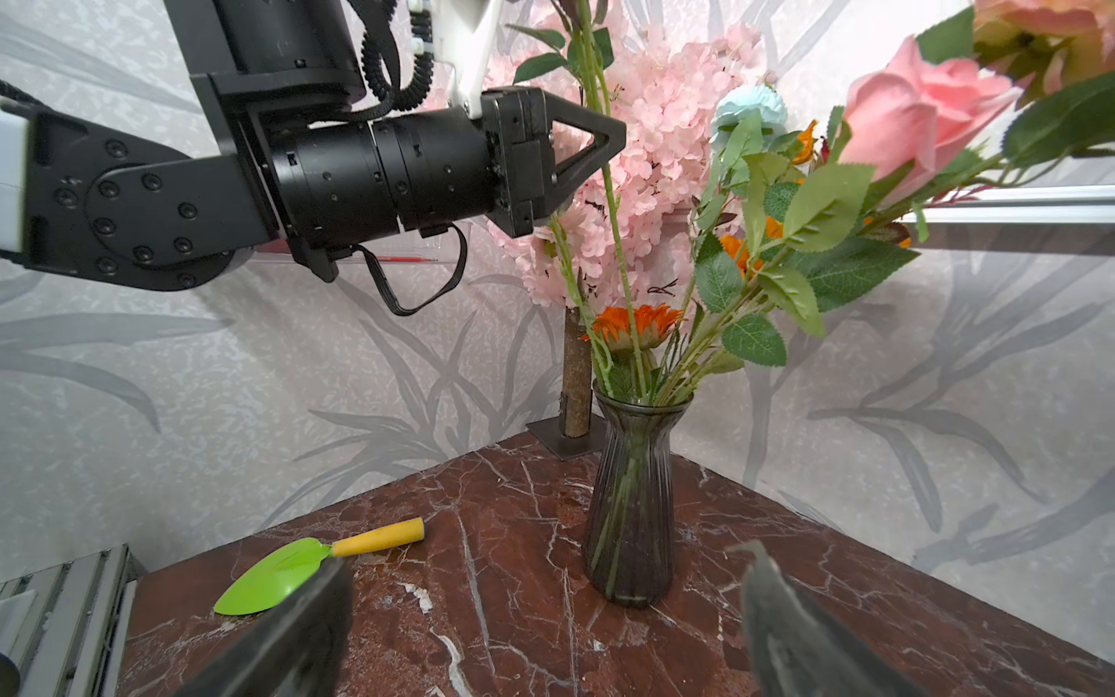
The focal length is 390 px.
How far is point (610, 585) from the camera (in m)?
0.410
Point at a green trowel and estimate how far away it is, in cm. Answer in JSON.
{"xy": [280, 572], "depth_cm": 42.0}
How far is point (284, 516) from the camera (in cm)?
58.0
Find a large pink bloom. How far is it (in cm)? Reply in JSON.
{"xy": [919, 107], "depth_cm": 15.2}
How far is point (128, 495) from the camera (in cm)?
46.8
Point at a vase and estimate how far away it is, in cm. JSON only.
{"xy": [629, 535], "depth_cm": 40.1}
